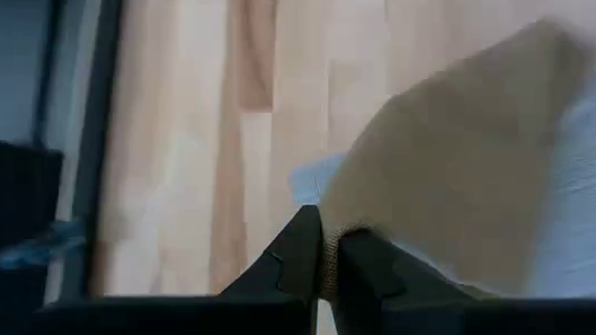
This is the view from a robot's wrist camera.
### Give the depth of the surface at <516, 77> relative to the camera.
26.4 cm

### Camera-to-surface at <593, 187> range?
25.2 cm

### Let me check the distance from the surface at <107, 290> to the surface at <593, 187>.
37.6 cm

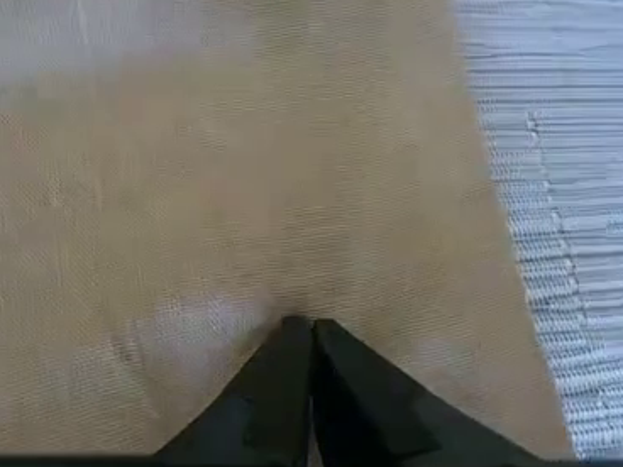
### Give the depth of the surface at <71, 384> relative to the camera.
9.5 cm

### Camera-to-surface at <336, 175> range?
12.0 cm

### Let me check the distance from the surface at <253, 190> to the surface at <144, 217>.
2.3 cm

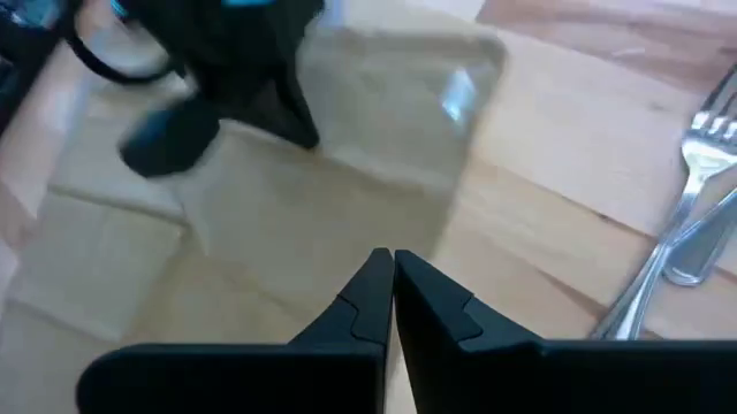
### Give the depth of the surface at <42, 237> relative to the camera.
42.0 cm

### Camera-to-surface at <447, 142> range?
26.7 cm

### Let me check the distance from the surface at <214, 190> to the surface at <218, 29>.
16.3 cm

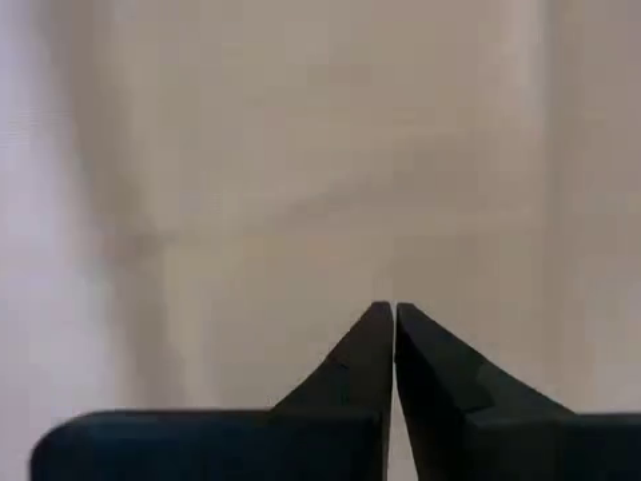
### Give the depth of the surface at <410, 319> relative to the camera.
9.2 cm

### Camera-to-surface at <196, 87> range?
11.9 cm

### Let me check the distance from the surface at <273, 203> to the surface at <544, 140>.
8.9 cm

